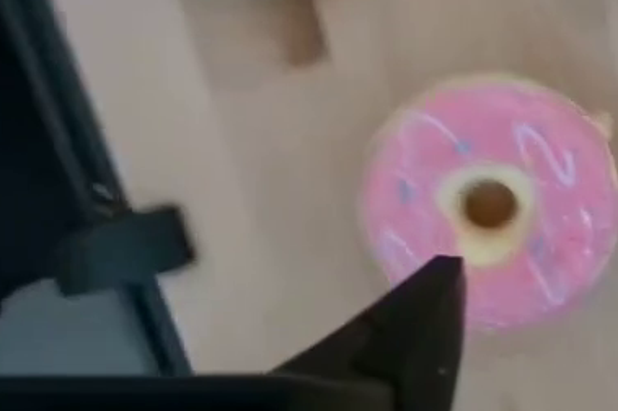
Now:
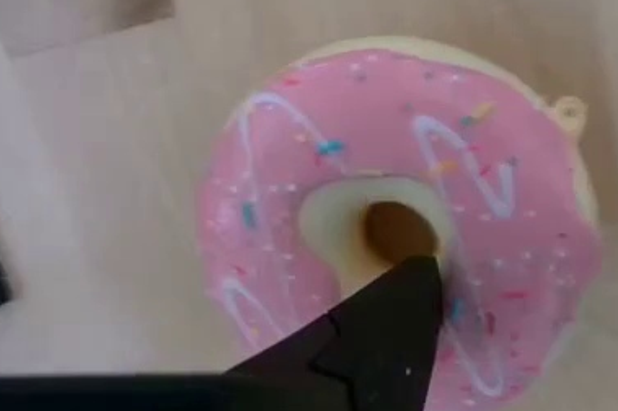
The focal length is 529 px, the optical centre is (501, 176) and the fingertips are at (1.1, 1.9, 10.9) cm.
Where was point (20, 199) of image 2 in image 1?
[207, 191]
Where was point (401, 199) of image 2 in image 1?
[501, 178]
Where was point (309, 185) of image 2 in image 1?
[447, 169]
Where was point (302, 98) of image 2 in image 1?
[444, 116]
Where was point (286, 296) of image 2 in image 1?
[426, 242]
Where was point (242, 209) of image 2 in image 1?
[400, 187]
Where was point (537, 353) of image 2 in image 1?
[586, 276]
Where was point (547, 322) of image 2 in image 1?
[593, 255]
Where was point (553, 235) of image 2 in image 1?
[598, 198]
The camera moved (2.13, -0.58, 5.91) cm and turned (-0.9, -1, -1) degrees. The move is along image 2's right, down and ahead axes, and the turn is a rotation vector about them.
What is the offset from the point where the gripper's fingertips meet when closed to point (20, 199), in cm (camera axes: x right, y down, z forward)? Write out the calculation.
Same point in image 1: (207, 191)
Lens distortion: small
Without the rotation = (207, 191) rotated by (0.9, 1, 1) degrees = (219, 178)
Shift in x = 219 - 20 = 199 px
Pixels from centre = 219 - 501 = -282 px
Depth = (focal length * move right - pixels from centre * move ahead) / shift = (529 * 2.13 - (-282) * 5.91) / 199 = (1126.77 - (-1666.62)) / 199 = 2793.39 / 199 = 14.0 cm
Right of the camera ≈ -12.9 cm
Down from the camera ≈ 0.6 cm
From the fingertips = (right, down, depth) - fingertips = (-12.9, 0.6, 14.0) - (1.1, 1.9, 10.9) = (-14.0, -1.3, 3.1) cm
Between the fingers? no
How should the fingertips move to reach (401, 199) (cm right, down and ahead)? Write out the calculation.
Same point in image 1: (501, 178)
Lens distortion: small
Without the rotation = (501, 178) rotated by (0.9, 1, 1) degrees = (510, 170)
Shift in x = 510 - 401 = 109 px
Pixels from centre = 510 - 501 = 9 px
Depth = (focal length * move right - pixels from centre * move ahead) / shift = (529 * 2.13 - 9 * 5.91) / 109 = (1126.77 - 53.19) / 109 = 1073.58 / 109 = 9.8 cm
Right of the camera = (x - centre x) * depth / focal length = (401 - 501) * 9.8 / 529 = -1.9 cm
Down from the camera = (y - centre y) * depth / focal length = (199 - 176) * 9.8 / 529 = 0.4 cm
From the fingertips = (right, down, depth) - fingertips = (-1.9, 0.4, 9.8) - (1.1, 1.9, 10.9) = (-3.0, -1.5, -1.1) cm
Between the fingers? maybe
